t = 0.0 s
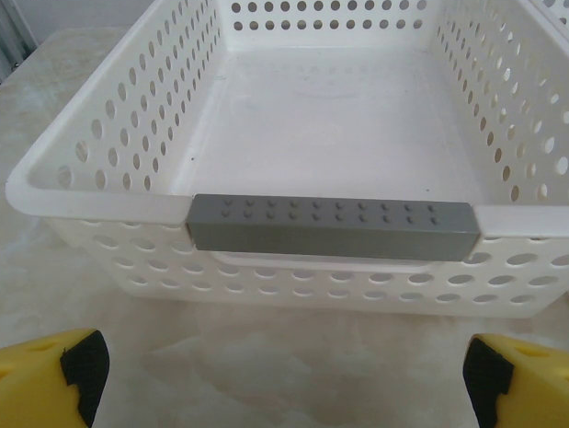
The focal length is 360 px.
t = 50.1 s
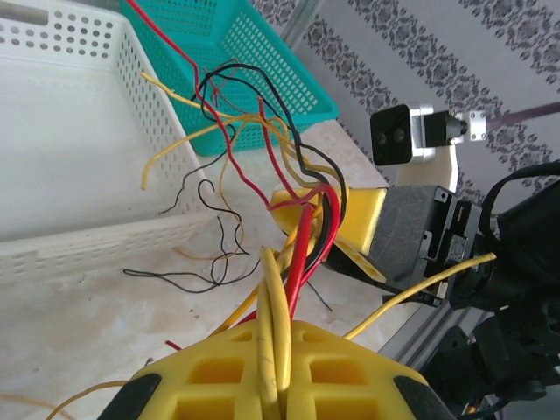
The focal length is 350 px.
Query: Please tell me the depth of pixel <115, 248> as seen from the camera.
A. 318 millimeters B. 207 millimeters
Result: A
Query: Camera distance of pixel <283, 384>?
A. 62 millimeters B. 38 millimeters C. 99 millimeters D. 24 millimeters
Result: A
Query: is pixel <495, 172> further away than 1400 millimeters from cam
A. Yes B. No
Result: B
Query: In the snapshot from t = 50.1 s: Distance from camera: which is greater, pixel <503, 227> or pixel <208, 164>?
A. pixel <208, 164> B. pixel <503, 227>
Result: A
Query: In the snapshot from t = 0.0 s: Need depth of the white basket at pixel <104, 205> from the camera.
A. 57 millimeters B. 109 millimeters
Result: B
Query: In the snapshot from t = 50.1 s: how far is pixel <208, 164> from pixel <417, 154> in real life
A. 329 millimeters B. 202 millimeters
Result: A
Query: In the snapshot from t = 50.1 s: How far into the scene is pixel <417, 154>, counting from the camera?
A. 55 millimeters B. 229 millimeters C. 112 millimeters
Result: B
